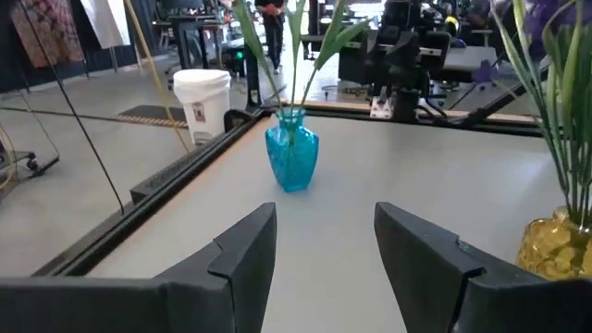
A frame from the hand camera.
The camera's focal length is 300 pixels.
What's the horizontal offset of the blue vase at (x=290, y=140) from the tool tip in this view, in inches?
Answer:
left: 0.9 inches
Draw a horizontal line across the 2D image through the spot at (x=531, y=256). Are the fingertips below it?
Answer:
no
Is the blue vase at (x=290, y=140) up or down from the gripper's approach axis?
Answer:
down
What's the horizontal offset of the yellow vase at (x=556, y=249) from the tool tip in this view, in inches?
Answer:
right: 8.8 inches
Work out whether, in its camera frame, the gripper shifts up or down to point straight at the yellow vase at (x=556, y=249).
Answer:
down
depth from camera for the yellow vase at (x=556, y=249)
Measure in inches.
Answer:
10.6 inches
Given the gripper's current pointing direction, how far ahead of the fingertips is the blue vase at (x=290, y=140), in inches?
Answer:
13.6 inches
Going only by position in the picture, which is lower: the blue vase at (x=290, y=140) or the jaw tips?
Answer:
the jaw tips
